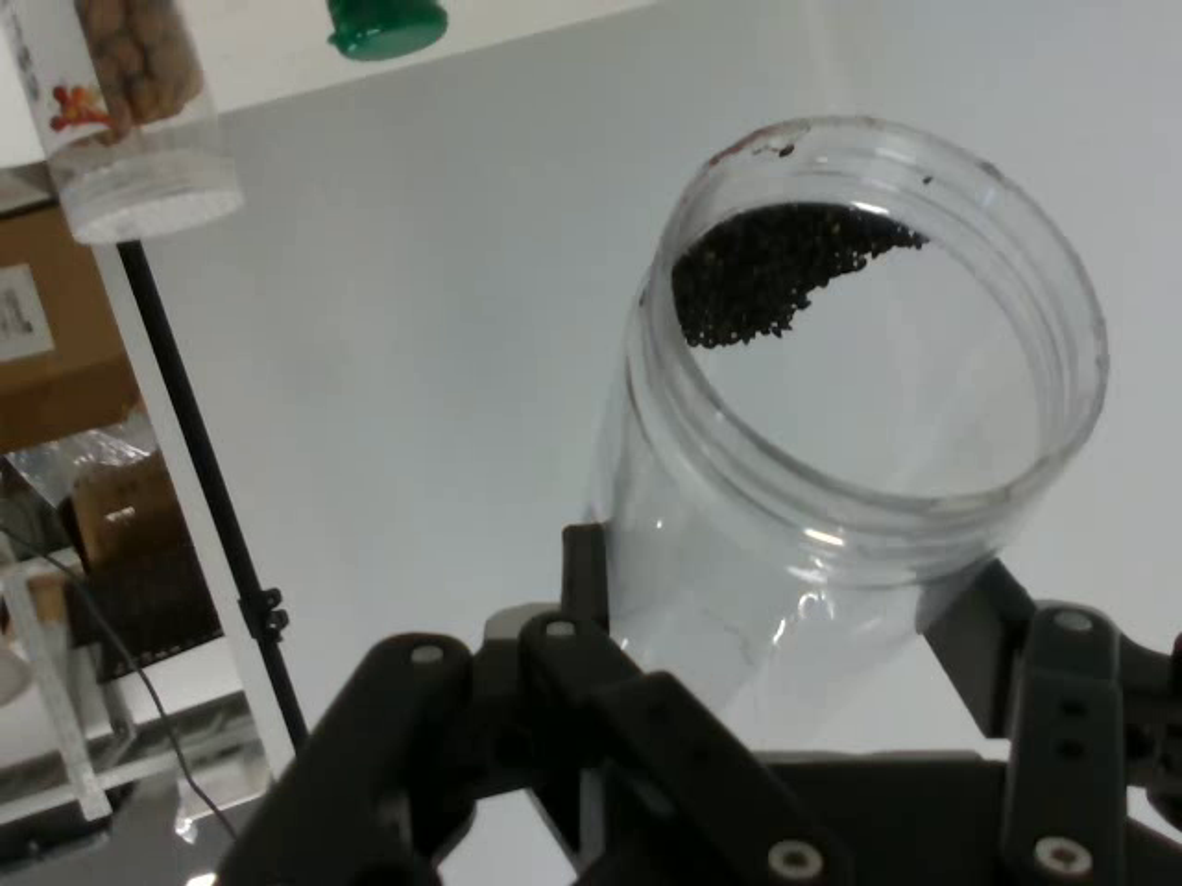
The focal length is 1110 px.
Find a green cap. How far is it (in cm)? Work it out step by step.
Location: (375, 28)
Opposite edges: (335, 30), (446, 30)
Apparent span = 446 − 335 = 111 px
True span ≈ 3.5 cm
Depth = focal length × true span / apparent span = 1110 × 3.5 / 111 = 35.0 cm
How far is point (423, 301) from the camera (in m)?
1.043
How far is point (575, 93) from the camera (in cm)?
100.8
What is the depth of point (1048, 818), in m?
0.101
